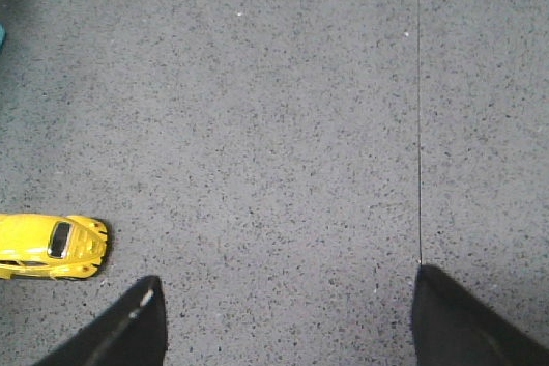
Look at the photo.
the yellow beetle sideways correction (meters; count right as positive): -0.19
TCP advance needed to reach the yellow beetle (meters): 0.22
